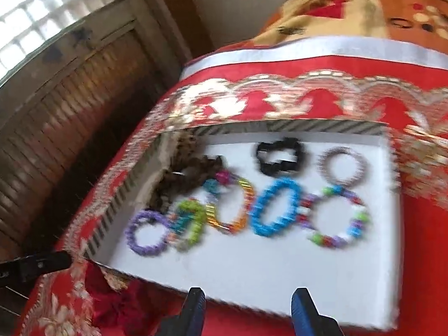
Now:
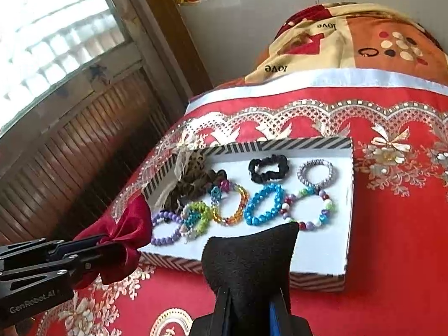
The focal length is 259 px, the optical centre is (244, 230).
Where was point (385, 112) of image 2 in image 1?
[425, 97]
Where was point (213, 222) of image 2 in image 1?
[210, 228]
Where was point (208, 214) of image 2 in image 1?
[203, 216]
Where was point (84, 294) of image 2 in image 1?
[63, 300]
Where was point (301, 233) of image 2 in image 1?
[323, 252]
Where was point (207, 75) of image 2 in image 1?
[210, 38]
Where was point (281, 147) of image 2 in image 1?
[296, 128]
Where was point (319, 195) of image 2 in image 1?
[347, 197]
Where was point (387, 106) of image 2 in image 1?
[427, 89]
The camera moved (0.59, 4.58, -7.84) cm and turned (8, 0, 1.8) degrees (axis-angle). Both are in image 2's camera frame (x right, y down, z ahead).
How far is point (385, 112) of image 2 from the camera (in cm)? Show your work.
In image 1: (425, 97)
Lens distortion: too large to triangulate
Depth ≈ 37.4 cm
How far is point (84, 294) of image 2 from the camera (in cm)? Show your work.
In image 1: (63, 300)
Lens distortion: too large to triangulate
Depth ≈ 36.3 cm
